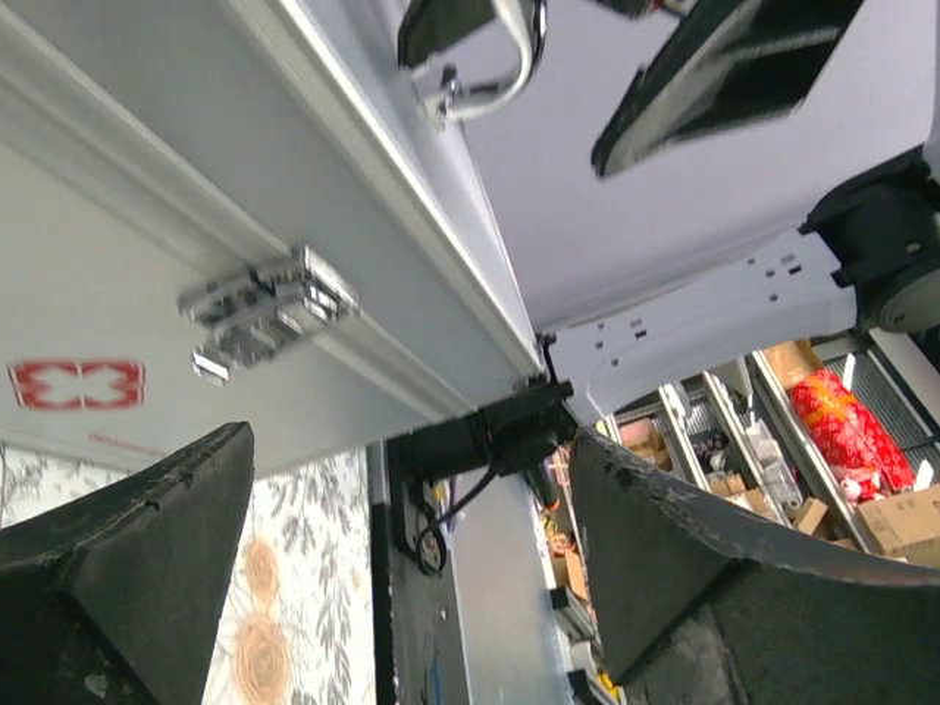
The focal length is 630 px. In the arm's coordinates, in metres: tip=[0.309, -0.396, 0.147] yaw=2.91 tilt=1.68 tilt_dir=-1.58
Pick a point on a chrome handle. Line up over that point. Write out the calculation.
Chrome handle: at (460, 102)
Spot straight below the gripper: (1, 592)
Gap right in the image ≈ -0.037 m (measured parallel to the ground, though from here the point appears right of the landing spot)
Gap up in the image ≈ 0.103 m
Image right, in the arm's axes = (cos(yaw), sin(yaw)) = (cos(2.91), sin(2.91)) = (-0.973, 0.230)
Image up, in the arm's axes = (-sin(yaw), cos(yaw)) = (-0.230, -0.973)
Move = gap right * image right + gap up * image up = -0.037 * (-0.973, 0.230) + 0.103 * (-0.230, -0.973) = (0.012, -0.109) m
Goal = tip + move = (0.309, -0.396) + (0.012, -0.109) = (0.321, -0.505) m
Length of the move = sqrt(0.012^2 + (-0.109)^2) = 0.110 m
Lined up to begin with (within 0.02 m)? 0.110 >= 0.02, so no
